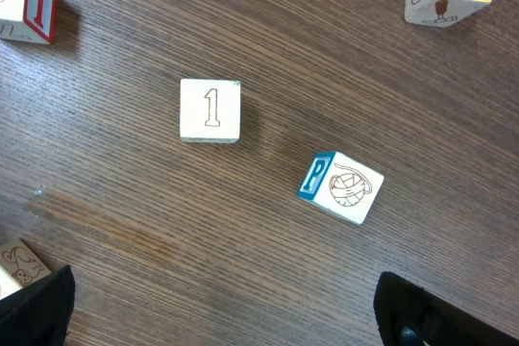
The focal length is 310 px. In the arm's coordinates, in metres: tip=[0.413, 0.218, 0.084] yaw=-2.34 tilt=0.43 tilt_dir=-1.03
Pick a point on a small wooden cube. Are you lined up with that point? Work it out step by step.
Small wooden cube: at (9, 268)
Spot straight below the gripper: (207, 228)
Gap right in the image ≈ -0.099 m
Gap up in the image ≈ -0.014 m
Image right, in the arm's axes = (cos(yaw), sin(yaw)) = (cos(-2.34), sin(-2.34)) = (-0.696, -0.718)
Image up, in the arm's axes = (-sin(yaw), cos(yaw)) = (0.718, -0.696)
Move = gap right × image right + gap up × image up = -0.099 × (-0.696, -0.718) + (-0.014) × (0.718, -0.696) = (0.059, 0.081) m
New position = tip + move = (0.413, 0.218) + (0.059, 0.081) = (0.472, 0.299) m
Length of the move = √(0.059² + 0.081²) = 0.100 m
Lined up (within 0.02 m)? 0.100 ≥ 0.02, so no
